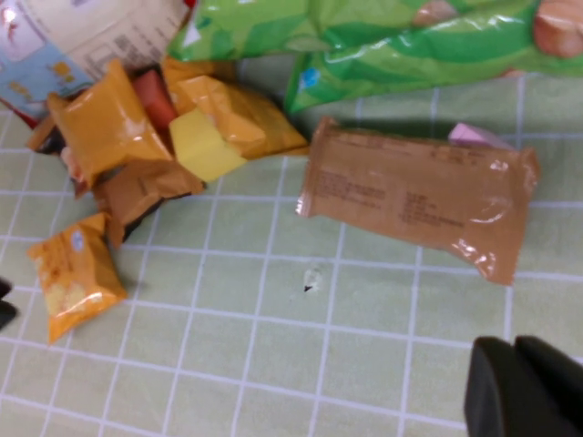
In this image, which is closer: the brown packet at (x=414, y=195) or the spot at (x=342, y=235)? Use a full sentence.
Between the brown packet at (x=414, y=195) and the spot at (x=342, y=235), the lens is nearest to the brown packet at (x=414, y=195).
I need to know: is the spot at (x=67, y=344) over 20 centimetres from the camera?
Yes
